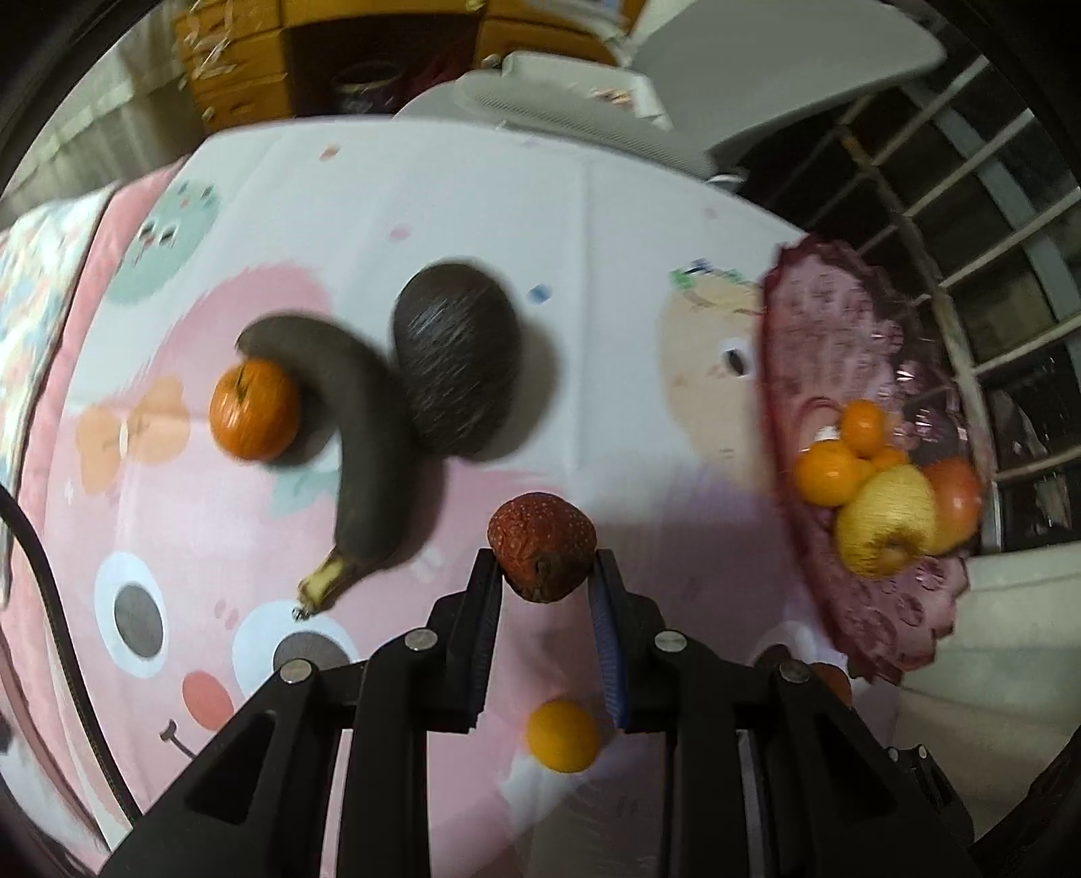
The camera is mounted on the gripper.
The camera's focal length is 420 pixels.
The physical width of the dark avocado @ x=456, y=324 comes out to 1.9 in.
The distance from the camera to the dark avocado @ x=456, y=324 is 5.7 in.
